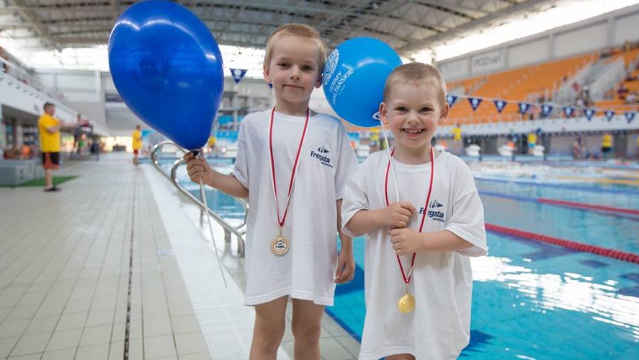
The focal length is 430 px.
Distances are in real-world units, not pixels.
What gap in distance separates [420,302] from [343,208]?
365 mm

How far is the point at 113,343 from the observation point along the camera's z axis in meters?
2.21

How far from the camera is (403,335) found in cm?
133

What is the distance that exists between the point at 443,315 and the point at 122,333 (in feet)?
5.91

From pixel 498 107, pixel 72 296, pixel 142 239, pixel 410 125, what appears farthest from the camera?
pixel 498 107

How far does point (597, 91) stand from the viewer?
21.5 meters

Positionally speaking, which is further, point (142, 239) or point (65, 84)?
point (65, 84)

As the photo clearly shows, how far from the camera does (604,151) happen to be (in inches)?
783

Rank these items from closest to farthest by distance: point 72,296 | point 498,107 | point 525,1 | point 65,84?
point 72,296 < point 498,107 < point 525,1 < point 65,84

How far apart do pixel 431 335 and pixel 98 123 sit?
37.4 m

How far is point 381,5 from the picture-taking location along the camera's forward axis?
19.8 m

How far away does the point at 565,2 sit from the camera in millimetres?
17859

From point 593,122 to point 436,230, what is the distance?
21947 mm

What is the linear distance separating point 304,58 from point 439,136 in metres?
27.6

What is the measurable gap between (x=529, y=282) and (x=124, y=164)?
18995mm

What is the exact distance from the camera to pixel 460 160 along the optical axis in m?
1.37

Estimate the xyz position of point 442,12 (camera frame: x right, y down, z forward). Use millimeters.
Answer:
(5958, -8075, 20938)

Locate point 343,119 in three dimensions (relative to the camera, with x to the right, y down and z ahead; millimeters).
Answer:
(90, -228, 1636)

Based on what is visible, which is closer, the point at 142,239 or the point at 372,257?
the point at 372,257

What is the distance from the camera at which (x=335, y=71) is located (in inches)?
57.6

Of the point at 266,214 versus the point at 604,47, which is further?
the point at 604,47

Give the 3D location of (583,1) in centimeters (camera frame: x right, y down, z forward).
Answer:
(1082, -730, 1764)

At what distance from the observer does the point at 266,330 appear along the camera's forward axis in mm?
1484
